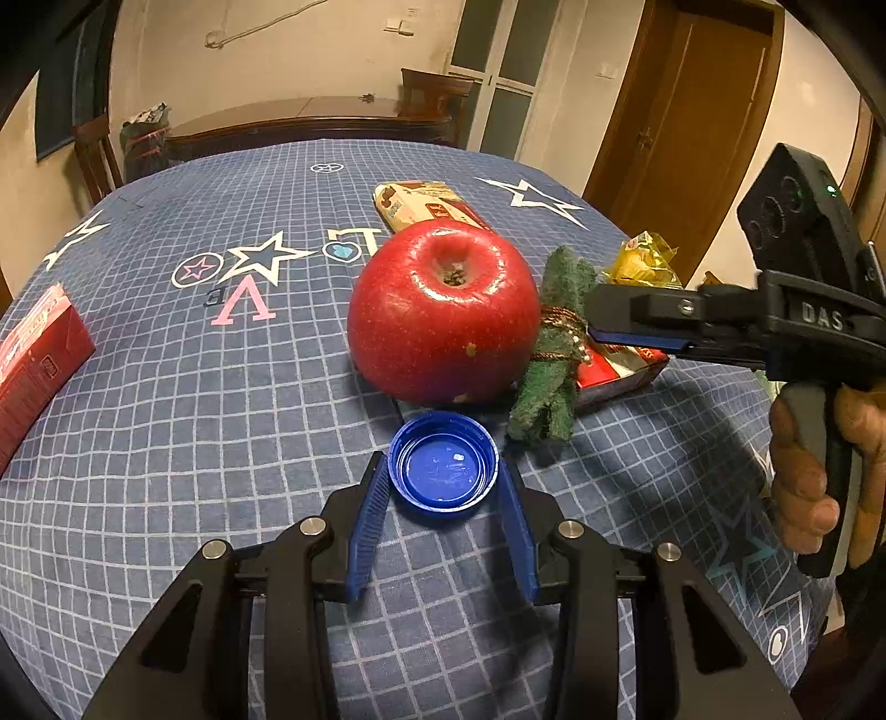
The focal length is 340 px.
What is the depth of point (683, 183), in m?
1.208
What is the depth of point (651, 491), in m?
0.141
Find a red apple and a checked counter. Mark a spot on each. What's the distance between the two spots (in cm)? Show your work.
Red apple: at (443, 313), depth ≈ 11.1 cm
Checked counter: at (166, 416), depth ≈ 11.6 cm
Difference in the image plane ≈ 13.1 cm
Depth difference = 11.6 - 11.1 = 0.5 cm
Total distance = √(difference in the image plane² + depth difference²) = √(13.1² + 0.5²) = 13.1 cm
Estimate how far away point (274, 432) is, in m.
0.126
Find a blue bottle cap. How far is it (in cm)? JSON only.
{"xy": [443, 466], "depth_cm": 12.7}
